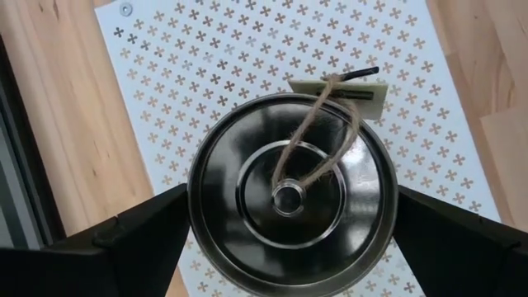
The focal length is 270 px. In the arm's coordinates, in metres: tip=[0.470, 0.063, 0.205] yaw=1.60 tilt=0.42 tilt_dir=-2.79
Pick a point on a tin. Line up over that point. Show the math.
Tin: pixel (289, 198)
Where the gripper would land: (291, 197)
Error right in the image ≈ 0.001 m
Error up in the image ≈ 0.003 m
Image right, in the arm's axes = (cos(yaw), sin(yaw)) = (cos(1.60), sin(1.60)) = (-0.029, 1.000)
Image up, in the arm's axes = (-sin(yaw), cos(yaw)) = (-1.000, -0.029)
Move = error right * image right + error up * image up = 0.001 * (-0.029, 1.000) + 0.003 * (-1.000, -0.029) = (-0.003, 0.001) m
Goal = tip + move = (0.470, 0.063) + (-0.003, 0.001) = (0.467, 0.064) m
Length of the move = sqrt((-0.003)^2 + 0.001^2) = 0.003 m
Lined up before moving (within 0.02 m)? 0.003 < 0.02, so yes
